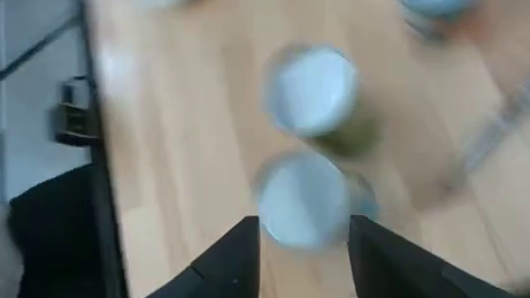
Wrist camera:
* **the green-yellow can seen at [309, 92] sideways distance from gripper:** right: 1.6 cm
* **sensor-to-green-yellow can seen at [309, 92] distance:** 26.2 cm
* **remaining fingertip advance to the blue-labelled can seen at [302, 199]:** 13.4 cm
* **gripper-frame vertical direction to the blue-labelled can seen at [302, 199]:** down
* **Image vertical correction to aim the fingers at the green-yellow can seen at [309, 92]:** up
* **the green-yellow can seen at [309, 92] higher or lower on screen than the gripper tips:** higher
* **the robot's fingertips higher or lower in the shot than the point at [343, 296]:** higher
